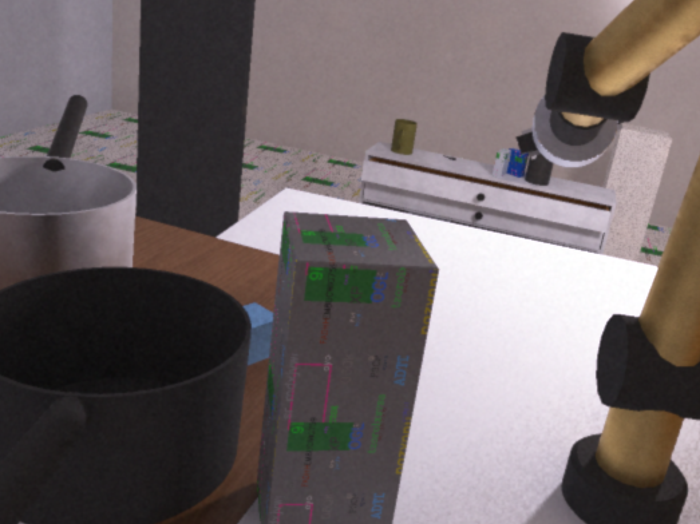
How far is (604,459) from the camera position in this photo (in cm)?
49.9

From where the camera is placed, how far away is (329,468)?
1.374 feet

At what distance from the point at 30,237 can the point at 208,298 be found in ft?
0.620

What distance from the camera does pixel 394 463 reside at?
42.5cm

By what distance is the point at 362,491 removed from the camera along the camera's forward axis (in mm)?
429

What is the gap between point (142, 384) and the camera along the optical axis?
584 millimetres

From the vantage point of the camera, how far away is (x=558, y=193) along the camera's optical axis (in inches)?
94.56

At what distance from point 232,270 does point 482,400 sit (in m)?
0.315

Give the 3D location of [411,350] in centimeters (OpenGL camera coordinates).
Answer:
(3.3, -4.7, -39.7)

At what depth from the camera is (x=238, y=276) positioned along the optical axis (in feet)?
2.611

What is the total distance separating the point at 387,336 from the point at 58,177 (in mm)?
521

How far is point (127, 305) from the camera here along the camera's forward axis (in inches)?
22.36

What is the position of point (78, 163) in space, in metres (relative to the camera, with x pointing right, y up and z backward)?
(-0.276, 0.100, -0.779)
